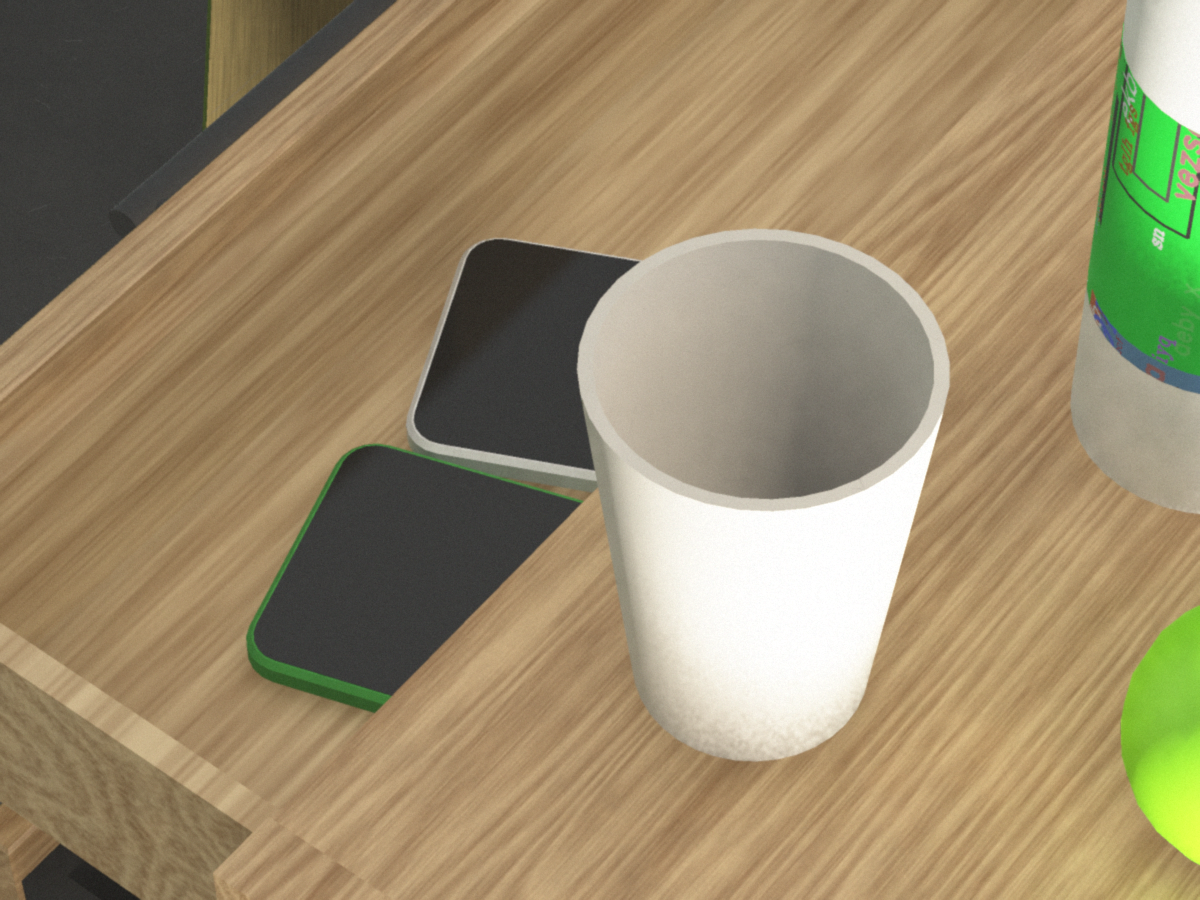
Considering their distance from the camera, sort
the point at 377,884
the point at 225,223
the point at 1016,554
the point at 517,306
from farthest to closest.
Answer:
1. the point at 517,306
2. the point at 225,223
3. the point at 1016,554
4. the point at 377,884

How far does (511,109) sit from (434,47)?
0.134 feet

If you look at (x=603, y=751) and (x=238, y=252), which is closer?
(x=603, y=751)

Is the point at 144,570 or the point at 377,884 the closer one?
the point at 377,884

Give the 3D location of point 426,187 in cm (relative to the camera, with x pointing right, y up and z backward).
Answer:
(-4.5, 6.9, -97.6)

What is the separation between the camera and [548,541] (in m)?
0.820

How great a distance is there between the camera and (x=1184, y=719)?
2.401 feet

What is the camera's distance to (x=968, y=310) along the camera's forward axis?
862 mm

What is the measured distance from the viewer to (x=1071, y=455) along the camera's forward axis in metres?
0.834

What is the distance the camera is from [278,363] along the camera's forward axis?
3.139 feet

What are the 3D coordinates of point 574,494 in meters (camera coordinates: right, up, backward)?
(-0.007, -0.011, -0.954)

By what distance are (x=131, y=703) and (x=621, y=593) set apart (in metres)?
0.196

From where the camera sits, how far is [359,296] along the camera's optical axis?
975mm

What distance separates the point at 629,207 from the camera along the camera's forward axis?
1.017 meters

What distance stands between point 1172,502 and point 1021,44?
266 mm

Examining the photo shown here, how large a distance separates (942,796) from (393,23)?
0.280m

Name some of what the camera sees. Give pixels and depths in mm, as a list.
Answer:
- cup (758, 417): 777 mm

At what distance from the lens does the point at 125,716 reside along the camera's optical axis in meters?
0.832
